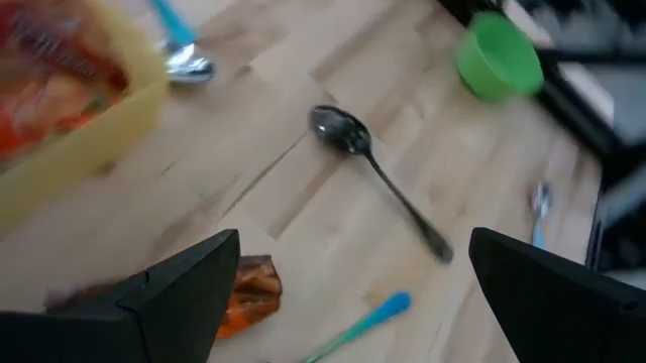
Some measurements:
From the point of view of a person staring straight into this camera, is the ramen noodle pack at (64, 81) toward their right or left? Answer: Right
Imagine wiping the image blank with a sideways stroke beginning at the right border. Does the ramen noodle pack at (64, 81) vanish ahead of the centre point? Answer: No
